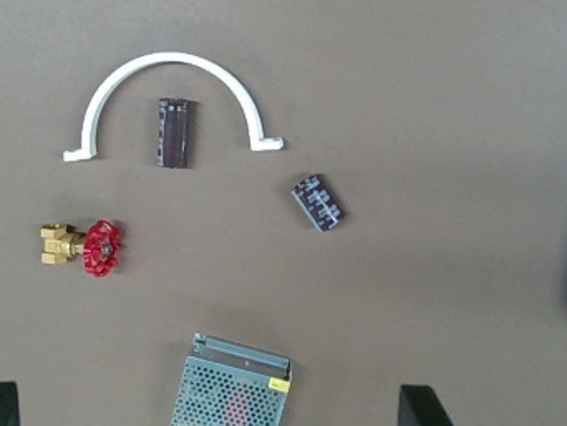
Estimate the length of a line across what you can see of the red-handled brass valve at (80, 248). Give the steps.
Actual size ≈ 7.3 cm
Edge pixels: (43, 248), (121, 248)
Size in the image = 121 − 43 = 78 px
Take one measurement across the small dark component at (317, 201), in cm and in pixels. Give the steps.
Actual size ≈ 5.2 cm
Edge pixels: (303, 179), (334, 228)
Size in the image = √((334 − 303)² + (228 − 179)²) = 58 px
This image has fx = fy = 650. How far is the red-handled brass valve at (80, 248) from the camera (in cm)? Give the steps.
Distance from the camera = focal length × actual size ÷ size in the image = 650 × 7.3 ÷ 78 = 60.8 cm
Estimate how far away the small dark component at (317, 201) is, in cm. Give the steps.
Distance from the camera = focal length × actual size ÷ size in the image = 650 × 5.2 ÷ 58 = 58.3 cm
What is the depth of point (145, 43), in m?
0.588
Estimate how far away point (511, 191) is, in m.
0.589
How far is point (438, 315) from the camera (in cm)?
61.1
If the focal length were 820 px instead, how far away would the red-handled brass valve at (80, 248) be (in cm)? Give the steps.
Distance from the camera = focal length × actual size ÷ size in the image = 820 × 7.3 ÷ 78 = 76.7 cm
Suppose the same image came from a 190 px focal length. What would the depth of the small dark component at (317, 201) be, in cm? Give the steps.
Distance from the camera = focal length × actual size ÷ size in the image = 190 × 5.2 ÷ 58 = 17.0 cm
